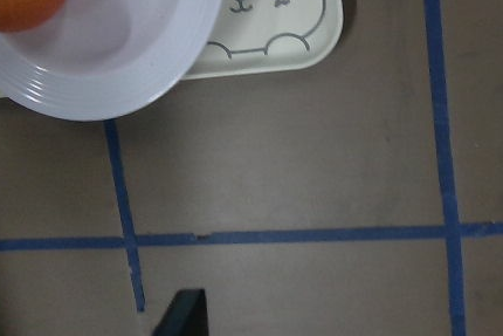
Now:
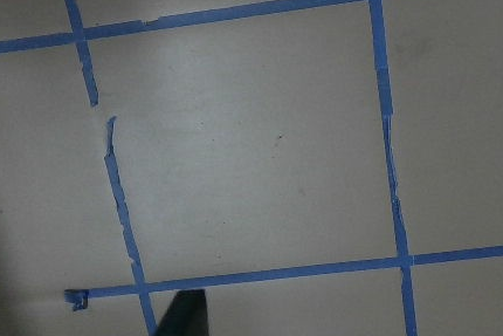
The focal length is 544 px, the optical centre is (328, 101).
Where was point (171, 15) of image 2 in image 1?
[225, 232]
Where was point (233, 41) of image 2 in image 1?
[289, 265]
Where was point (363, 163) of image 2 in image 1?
out of view
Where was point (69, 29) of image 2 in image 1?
[121, 234]
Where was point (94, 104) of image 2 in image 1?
[140, 311]
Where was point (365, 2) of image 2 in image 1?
[441, 241]
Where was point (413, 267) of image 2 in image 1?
out of view
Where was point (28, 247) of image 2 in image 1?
out of view
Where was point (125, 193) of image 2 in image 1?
out of view
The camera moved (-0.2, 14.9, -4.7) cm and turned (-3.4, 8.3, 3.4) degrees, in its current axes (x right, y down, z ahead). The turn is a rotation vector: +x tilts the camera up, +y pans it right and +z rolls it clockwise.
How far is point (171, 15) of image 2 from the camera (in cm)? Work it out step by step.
In image 1: (225, 232)
Lens distortion: small
With the camera's turn undone = (225, 232) rotated by (3.4, -8.3, -3.4) degrees = (150, 211)
Parallax in y = 211 − 15 = 196 px
Pixels from centre = 211 − 101 = 110 px
Depth = (focal length × move down − pixels from centre × move ahead) ÷ parallax = (544 × 14.9 − 110 × (-4.7)) ÷ 196 = (8105.6 − (-517)) ÷ 196 = 8622.6 ÷ 196 = 44.0 cm
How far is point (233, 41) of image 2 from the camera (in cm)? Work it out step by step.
In image 1: (289, 265)
Lens distortion: small
With the camera's turn undone = (289, 265) rotated by (3.4, -8.3, -3.4) degrees = (219, 238)
Parallax in y = 238 − 41 = 197 px
Pixels from centre = 238 − 101 = 137 px
Depth = (focal length × move down − pixels from centre × move ahead) ÷ parallax = (544 × 14.9 − 137 × (-4.7)) ÷ 197 = (8105.6 − (-643.9)) ÷ 197 = 8749.5 ÷ 197 = 44.4 cm
